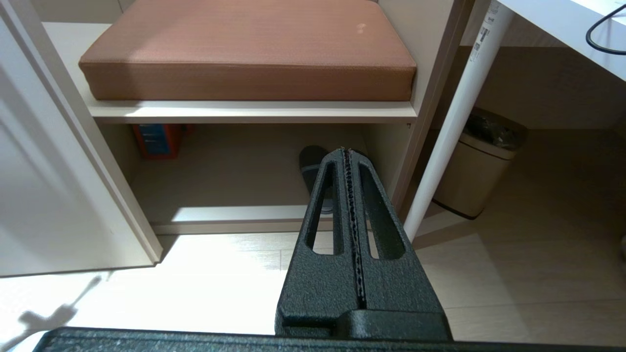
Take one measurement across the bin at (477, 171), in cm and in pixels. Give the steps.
Actual size ≈ 32.7 cm
Edge pixels: (458, 214), (502, 117)
Size in pixels = √((502 − 458)² + (214 − 117)²) = 107 px
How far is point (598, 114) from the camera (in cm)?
136.7
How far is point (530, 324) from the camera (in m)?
0.79
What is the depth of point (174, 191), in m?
0.96
